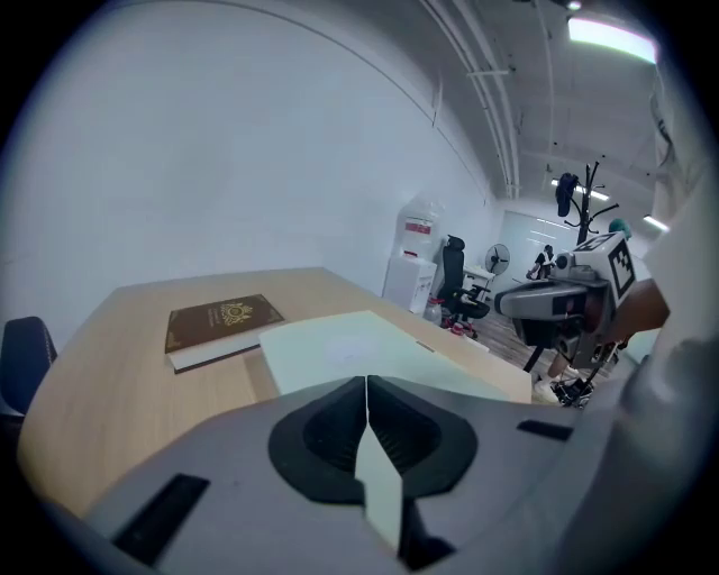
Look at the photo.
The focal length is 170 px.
Question: I want to know how far pixel <302, 156> is from the camera.
A. 97.7 centimeters
B. 44.3 centimeters
C. 65.8 centimeters
Answer: C. 65.8 centimeters

Question: How far away from the viewer does pixel <306, 195> sit?
A. 155.0 centimeters
B. 319.3 centimeters
C. 75.2 centimeters
Answer: C. 75.2 centimeters

Question: Say whether the brown book at <219, 327> is located less than 60 centimeters from the camera that shot this.
A. No
B. Yes
Answer: B. Yes

Question: distance camera pixel <381, 277>
A. 134.9 centimeters
B. 645.1 centimeters
C. 295.0 centimeters
Answer: A. 134.9 centimeters

Question: In this image, is pixel <224, 344> over 14 centimeters away from the camera?
A. No
B. Yes
Answer: B. Yes

Question: Work out how far pixel <447, 289> is from the camera's viewpoint.
A. 118.3 centimeters
B. 265.4 centimeters
C. 177.2 centimeters
D. 79.0 centimeters
Answer: C. 177.2 centimeters

